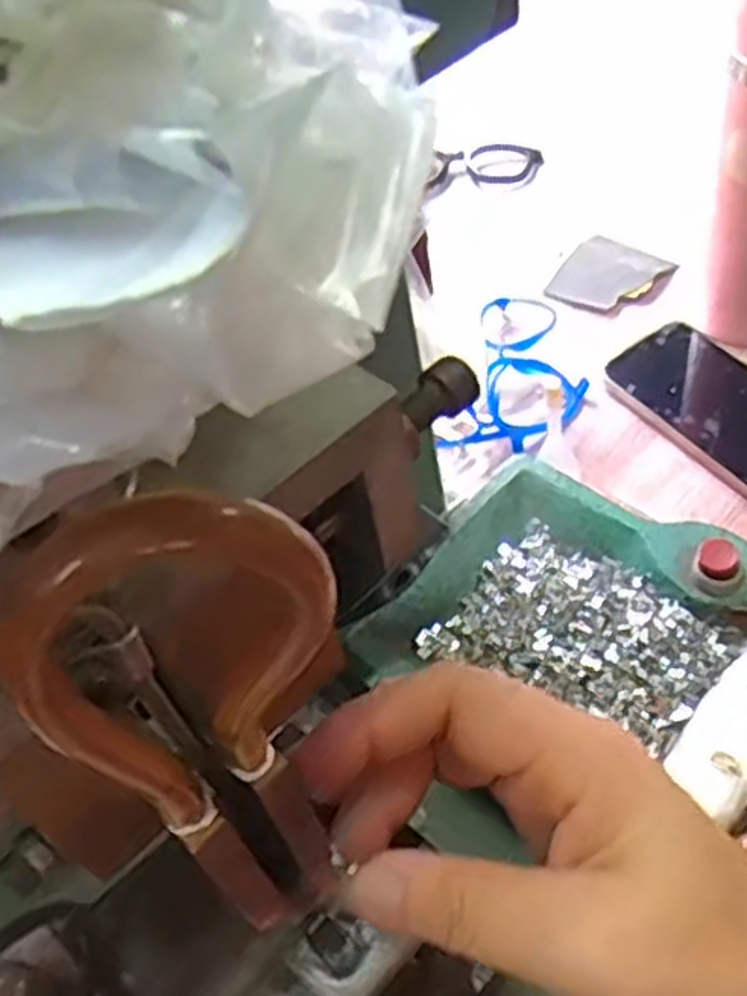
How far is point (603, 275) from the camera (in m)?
0.691
